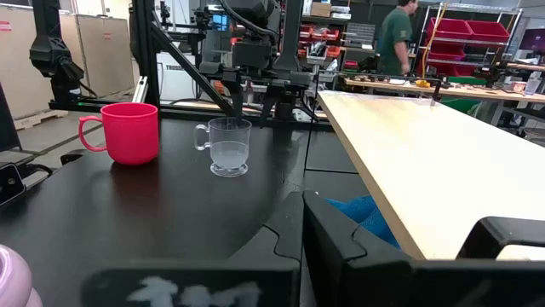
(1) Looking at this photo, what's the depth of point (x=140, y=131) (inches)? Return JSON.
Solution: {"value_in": 18.0}
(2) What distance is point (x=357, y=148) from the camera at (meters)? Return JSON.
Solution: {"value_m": 0.238}
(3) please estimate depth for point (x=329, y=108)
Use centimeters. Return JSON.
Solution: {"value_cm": 36.4}
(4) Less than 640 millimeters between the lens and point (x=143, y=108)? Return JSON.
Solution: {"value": true}
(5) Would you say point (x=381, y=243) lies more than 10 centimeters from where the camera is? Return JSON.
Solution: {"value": false}
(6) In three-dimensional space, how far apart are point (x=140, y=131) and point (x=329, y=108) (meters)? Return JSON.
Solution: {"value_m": 0.311}
